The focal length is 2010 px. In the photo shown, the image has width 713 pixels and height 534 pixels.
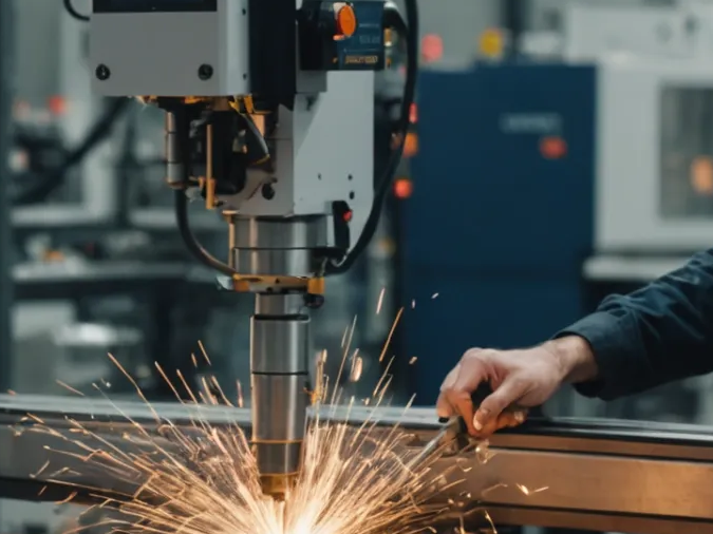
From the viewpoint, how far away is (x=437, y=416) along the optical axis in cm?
198

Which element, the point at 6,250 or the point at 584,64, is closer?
the point at 6,250

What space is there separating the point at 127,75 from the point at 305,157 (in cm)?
17

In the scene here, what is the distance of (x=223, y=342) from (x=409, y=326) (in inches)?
60.4

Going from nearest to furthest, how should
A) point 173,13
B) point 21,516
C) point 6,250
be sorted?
point 173,13 < point 6,250 < point 21,516

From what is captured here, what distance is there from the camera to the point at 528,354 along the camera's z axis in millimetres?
1963

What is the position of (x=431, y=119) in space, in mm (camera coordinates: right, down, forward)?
(220, -432, 5900)

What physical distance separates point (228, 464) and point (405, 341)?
444 cm

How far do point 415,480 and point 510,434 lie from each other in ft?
0.33

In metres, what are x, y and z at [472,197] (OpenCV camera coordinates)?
(0.33, -0.20, 5.75)

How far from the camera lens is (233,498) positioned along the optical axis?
1942 mm

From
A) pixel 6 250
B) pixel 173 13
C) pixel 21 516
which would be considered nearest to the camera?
pixel 173 13

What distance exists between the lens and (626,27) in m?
6.43

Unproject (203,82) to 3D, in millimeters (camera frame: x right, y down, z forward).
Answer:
(-127, -153, 1673)

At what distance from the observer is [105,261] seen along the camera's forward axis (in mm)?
7280

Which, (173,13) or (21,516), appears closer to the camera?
(173,13)

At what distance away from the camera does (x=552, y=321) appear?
5.61 m

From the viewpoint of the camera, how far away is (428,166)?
231 inches

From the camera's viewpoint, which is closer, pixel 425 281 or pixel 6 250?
pixel 6 250

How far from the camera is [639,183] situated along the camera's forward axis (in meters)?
5.71

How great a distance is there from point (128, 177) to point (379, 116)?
5999mm

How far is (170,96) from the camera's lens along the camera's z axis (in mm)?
1713

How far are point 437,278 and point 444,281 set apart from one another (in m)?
0.02
